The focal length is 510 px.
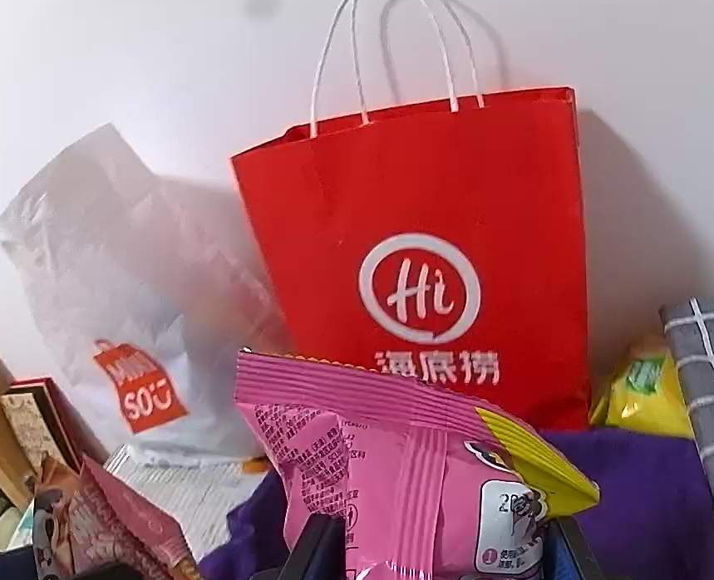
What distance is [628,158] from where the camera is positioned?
36.7 cm

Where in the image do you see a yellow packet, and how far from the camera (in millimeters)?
(641, 388), 348 millimeters

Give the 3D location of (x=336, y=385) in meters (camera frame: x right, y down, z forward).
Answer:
(-0.005, 0.024, 0.128)

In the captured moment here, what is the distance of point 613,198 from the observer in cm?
38.5

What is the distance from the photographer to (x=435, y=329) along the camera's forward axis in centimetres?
35.7

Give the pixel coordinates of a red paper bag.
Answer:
(432, 246)

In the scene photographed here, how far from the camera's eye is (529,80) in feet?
1.204

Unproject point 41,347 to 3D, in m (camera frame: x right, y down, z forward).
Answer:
(-0.520, 0.063, 0.723)

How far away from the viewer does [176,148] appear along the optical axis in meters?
0.485

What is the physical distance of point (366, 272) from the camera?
35.4 centimetres

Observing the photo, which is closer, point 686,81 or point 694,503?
point 694,503

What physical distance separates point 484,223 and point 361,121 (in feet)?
0.503

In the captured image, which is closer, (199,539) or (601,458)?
(601,458)

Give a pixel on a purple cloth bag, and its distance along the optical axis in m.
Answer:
(647,512), 0.286 m

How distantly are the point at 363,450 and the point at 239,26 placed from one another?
0.423 metres

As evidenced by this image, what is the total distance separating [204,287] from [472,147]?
0.239 m

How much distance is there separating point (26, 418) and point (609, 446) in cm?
88.4

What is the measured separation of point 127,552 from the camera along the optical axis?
140 millimetres

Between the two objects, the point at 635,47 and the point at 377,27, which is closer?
the point at 635,47

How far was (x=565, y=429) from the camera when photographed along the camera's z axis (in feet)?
1.184
